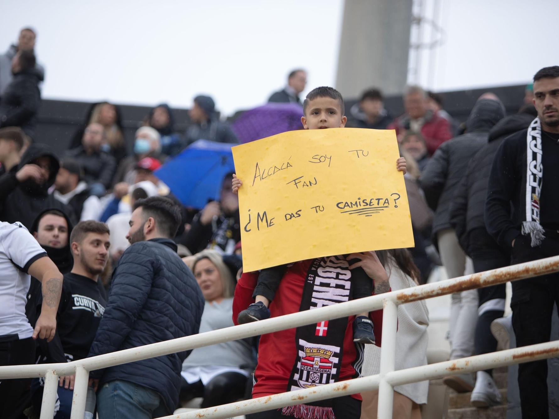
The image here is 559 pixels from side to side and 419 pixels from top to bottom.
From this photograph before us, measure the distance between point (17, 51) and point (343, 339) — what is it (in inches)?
574

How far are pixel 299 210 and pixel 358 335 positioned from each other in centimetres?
82

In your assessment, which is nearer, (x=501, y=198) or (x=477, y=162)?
(x=501, y=198)

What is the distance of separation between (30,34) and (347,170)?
1355 cm

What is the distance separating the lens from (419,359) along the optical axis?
389 inches

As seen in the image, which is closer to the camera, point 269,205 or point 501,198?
point 269,205

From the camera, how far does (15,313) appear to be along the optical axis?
8.73 m

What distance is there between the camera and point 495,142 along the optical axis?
37.7 ft

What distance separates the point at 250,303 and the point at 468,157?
213 inches

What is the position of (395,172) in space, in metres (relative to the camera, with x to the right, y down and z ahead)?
(0.57, -0.18, 7.49)

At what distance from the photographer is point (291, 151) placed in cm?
762

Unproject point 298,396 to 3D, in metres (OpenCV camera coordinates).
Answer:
(0.08, 0.78, 6.42)

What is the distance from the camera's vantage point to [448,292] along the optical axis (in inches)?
252

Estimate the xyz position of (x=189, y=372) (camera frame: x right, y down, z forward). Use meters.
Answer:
(-0.75, 1.36, 12.85)

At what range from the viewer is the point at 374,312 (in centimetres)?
748

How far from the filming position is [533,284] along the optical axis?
28.3ft

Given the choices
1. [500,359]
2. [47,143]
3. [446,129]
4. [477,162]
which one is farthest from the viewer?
[47,143]

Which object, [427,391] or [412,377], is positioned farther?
[427,391]

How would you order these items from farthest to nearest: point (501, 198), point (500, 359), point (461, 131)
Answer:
point (461, 131) → point (501, 198) → point (500, 359)

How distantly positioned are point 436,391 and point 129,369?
2755 mm

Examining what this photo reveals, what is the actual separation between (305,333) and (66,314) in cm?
316

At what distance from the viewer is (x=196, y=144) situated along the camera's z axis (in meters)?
18.0

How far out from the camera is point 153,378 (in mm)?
8771
